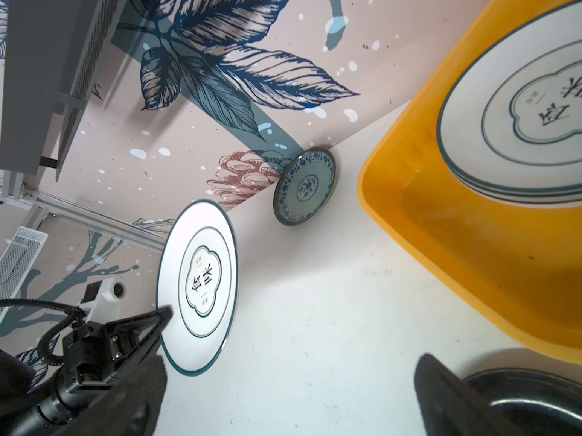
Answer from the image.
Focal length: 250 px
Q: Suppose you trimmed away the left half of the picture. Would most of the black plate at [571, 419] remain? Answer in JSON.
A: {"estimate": "yes"}
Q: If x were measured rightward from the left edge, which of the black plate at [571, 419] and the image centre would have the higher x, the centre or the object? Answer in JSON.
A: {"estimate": "the object"}
